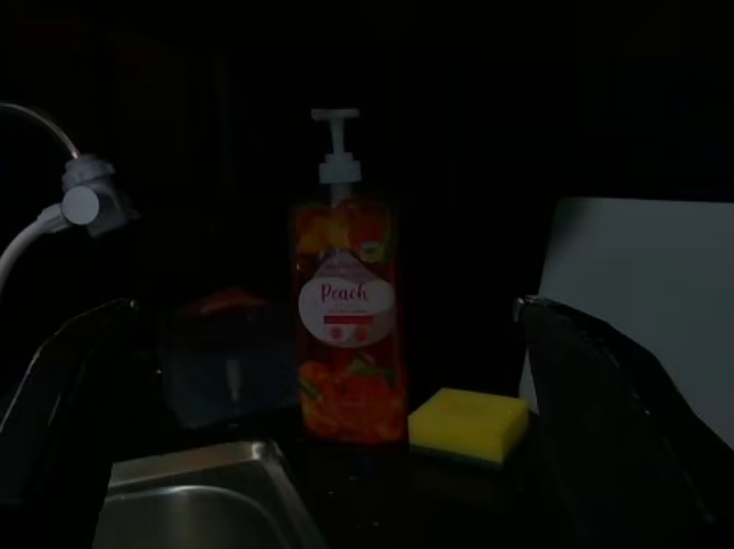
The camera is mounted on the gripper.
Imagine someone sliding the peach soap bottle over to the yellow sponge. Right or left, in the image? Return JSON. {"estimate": "right"}
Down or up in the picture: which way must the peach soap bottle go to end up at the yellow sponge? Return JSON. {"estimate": "down"}
